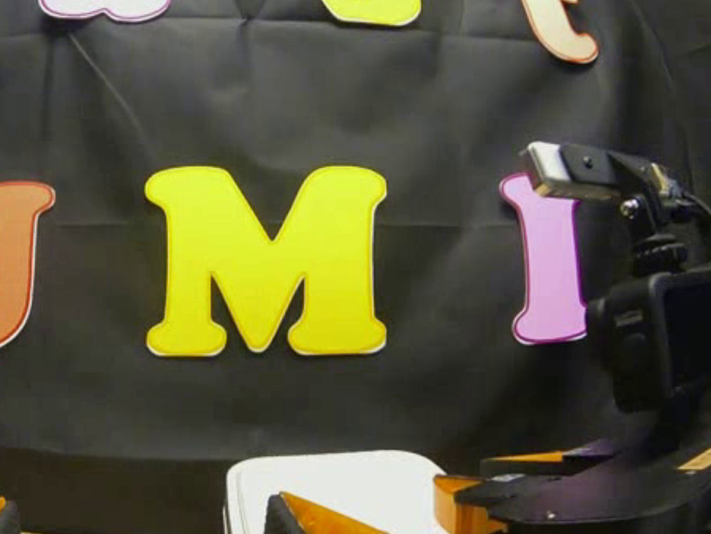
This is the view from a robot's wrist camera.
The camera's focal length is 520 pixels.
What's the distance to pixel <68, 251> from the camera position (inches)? 22.3 inches
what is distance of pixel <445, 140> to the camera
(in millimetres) 760 millimetres
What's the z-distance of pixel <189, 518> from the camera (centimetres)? 59.0 centimetres
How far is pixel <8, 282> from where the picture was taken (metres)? 0.541 metres
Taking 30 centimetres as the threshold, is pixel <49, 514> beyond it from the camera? Yes
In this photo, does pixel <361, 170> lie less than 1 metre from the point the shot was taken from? Yes
